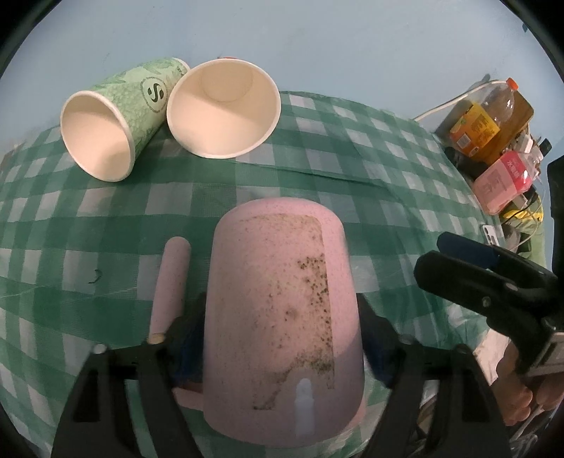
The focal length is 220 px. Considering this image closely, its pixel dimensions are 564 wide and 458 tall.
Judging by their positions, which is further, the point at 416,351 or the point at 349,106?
the point at 349,106

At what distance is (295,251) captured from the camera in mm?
77

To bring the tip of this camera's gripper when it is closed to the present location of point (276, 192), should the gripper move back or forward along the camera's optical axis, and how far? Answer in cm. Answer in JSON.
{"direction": "forward", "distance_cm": 4.4}

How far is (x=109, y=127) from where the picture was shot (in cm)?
13.4

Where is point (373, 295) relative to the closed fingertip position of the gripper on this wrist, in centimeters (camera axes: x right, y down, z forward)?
(7.4, 1.1, 2.5)

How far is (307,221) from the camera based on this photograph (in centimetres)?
8.5

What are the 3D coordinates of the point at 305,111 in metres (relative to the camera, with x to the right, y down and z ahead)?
(0.033, -0.162, 0.245)

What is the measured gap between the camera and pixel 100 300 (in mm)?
102

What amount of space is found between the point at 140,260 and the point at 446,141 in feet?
1.914

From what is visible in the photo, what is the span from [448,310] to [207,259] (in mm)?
237

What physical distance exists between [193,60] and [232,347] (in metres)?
0.289

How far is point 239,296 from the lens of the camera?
2.81 inches

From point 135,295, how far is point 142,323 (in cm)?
1.8

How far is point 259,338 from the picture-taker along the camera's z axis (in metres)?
0.063

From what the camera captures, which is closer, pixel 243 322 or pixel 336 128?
pixel 243 322

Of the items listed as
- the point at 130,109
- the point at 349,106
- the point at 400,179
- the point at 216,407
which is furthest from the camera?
the point at 349,106

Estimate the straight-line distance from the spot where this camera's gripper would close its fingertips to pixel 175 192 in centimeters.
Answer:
10.8

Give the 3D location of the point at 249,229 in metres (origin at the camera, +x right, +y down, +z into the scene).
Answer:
(-0.012, -0.003, 0.083)

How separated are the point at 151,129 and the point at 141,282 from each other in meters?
0.117

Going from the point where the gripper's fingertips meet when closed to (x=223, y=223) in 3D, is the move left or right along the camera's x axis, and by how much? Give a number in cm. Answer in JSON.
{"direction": "left", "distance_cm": 2.5}

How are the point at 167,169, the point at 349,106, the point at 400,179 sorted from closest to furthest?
the point at 167,169 < the point at 400,179 < the point at 349,106

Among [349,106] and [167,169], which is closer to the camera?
[167,169]

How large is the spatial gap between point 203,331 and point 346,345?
0.059 metres

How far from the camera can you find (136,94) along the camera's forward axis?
0.103m

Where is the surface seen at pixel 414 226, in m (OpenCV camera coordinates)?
(0.145, -0.013, 0.203)

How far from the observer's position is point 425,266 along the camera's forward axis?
0.081 meters

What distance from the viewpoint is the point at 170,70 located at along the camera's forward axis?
13.7 centimetres
